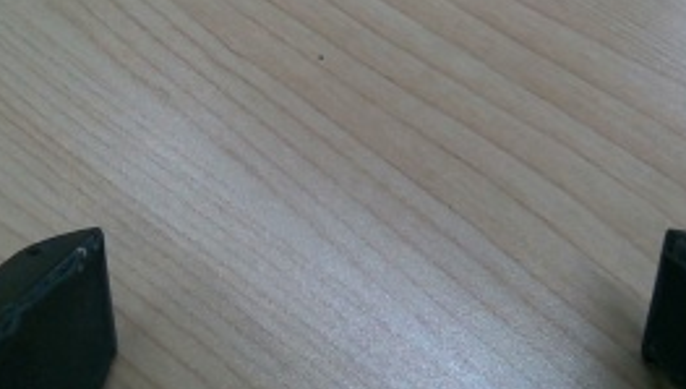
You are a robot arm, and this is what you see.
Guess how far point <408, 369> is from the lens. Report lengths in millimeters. approximately 95 mm
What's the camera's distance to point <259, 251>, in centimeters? approximately 10.5 cm
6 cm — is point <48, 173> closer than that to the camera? no
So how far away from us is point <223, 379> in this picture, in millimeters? approximately 94 mm
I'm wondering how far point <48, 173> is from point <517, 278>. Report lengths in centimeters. approximately 9.4 cm
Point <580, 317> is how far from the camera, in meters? approximately 0.100 m
